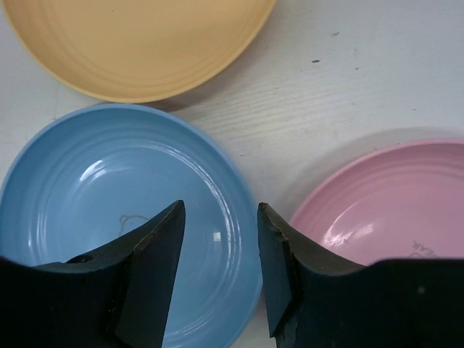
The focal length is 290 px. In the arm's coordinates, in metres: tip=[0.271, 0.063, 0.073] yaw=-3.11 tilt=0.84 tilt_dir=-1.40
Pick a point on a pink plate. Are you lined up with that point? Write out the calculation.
Pink plate: at (394, 203)
Spot straight below the gripper: (233, 198)
Error right in the image: about 0.108 m
Error up in the image: about -0.001 m
Image right, in the arm's axes = (cos(yaw), sin(yaw)) = (cos(-3.11), sin(-3.11)) = (-1.000, -0.032)
Image up, in the arm's axes = (-sin(yaw), cos(yaw)) = (0.032, -1.000)
Move = error right * image right + error up * image up = 0.108 * (-1.000, -0.032) + (-0.001) * (0.032, -1.000) = (-0.108, -0.002) m
Target = tip + move = (0.271, 0.063) + (-0.108, -0.002) = (0.163, 0.061) m
Length of the move = sqrt((-0.108)^2 + (-0.002)^2) = 0.108 m
Lined up (within 0.02 m)? 0.108 >= 0.02, so no
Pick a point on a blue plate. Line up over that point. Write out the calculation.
Blue plate: at (110, 164)
Spot straight below the gripper: (233, 198)
Error right in the image: about -0.096 m
Error up in the image: about 0.021 m
Image right, in the arm's axes = (cos(yaw), sin(yaw)) = (cos(-3.11), sin(-3.11)) = (-1.000, -0.032)
Image up, in the arm's axes = (-sin(yaw), cos(yaw)) = (0.032, -1.000)
Move = error right * image right + error up * image up = -0.096 * (-1.000, -0.032) + 0.021 * (0.032, -1.000) = (0.097, -0.018) m
Target = tip + move = (0.271, 0.063) + (0.097, -0.018) = (0.368, 0.045) m
Length of the move = sqrt(0.097^2 + (-0.018)^2) = 0.099 m
Lined up before the move (within 0.02 m)? 0.099 >= 0.02, so no
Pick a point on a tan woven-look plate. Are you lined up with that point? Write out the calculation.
Tan woven-look plate: at (126, 51)
Spot straight below the gripper: (233, 198)
Error right in the image: about -0.081 m
Error up in the image: about 0.105 m
Image right, in the arm's axes = (cos(yaw), sin(yaw)) = (cos(-3.11), sin(-3.11)) = (-1.000, -0.032)
Image up, in the arm's axes = (-sin(yaw), cos(yaw)) = (0.032, -1.000)
Move = error right * image right + error up * image up = -0.081 * (-1.000, -0.032) + 0.105 * (0.032, -1.000) = (0.084, -0.102) m
Target = tip + move = (0.271, 0.063) + (0.084, -0.102) = (0.355, -0.039) m
Length of the move = sqrt(0.084^2 + (-0.102)^2) = 0.132 m
Lined up (within 0.02 m)? 0.132 >= 0.02, so no
